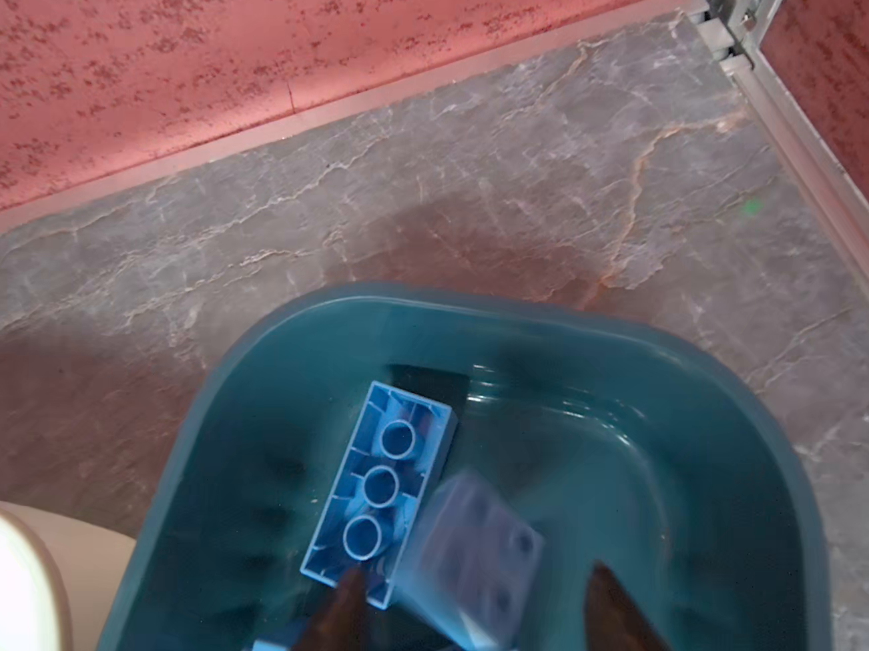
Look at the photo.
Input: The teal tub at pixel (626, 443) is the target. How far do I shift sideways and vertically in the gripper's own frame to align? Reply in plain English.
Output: You'd move 2.4 inches right and 0.8 inches down.
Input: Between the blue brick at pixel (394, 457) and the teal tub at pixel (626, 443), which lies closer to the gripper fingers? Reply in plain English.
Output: That would be the blue brick.
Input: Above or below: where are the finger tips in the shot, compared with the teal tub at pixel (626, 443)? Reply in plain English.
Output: In the shot, the finger tips are below the teal tub at pixel (626, 443).
